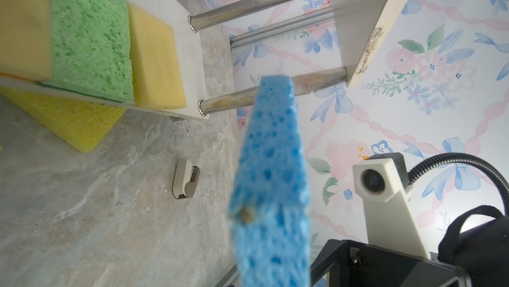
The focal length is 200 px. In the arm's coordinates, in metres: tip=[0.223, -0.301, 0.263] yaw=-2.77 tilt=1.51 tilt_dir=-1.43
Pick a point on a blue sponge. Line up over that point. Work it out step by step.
Blue sponge: at (268, 243)
Where the gripper would land: left of the picture
Error right in the picture ≈ -0.046 m (as if seen from straight overhead; perspective puts the point's pixel right of the landing spot)
Error up in the picture ≈ -0.018 m
Picture right, in the arm's axes = (cos(yaw), sin(yaw)) = (cos(-2.77), sin(-2.77)) = (-0.932, -0.363)
Picture up, in the arm's axes = (-sin(yaw), cos(yaw)) = (0.363, -0.932)
Move = error right * picture right + error up * picture up = -0.046 * (-0.932, -0.363) + (-0.018) * (0.363, -0.932) = (0.036, 0.033) m
Goal = tip + move = (0.223, -0.301) + (0.036, 0.033) = (0.259, -0.268) m
Distance to move = sqrt(0.036^2 + 0.033^2) = 0.049 m
Lined up before the move (within 0.02 m)? 0.049 >= 0.02, so no
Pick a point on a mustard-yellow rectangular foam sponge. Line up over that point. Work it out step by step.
Mustard-yellow rectangular foam sponge: at (158, 87)
Where the gripper would land: left of the picture
Error right in the picture ≈ -0.012 m (as if seen from straight overhead; perspective puts the point's pixel right of the landing spot)
Error up in the picture ≈ 0.188 m
Picture right, in the arm's axes = (cos(yaw), sin(yaw)) = (cos(-2.77), sin(-2.77)) = (-0.932, -0.363)
Picture up, in the arm's axes = (-sin(yaw), cos(yaw)) = (0.363, -0.932)
Move = error right * picture right + error up * picture up = -0.012 * (-0.932, -0.363) + 0.188 * (0.363, -0.932) = (0.079, -0.171) m
Goal = tip + move = (0.223, -0.301) + (0.079, -0.171) = (0.302, -0.472) m
Distance to move = sqrt(0.079^2 + (-0.171)^2) = 0.188 m
Lined up before the move (within 0.02 m)? 0.188 >= 0.02, so no
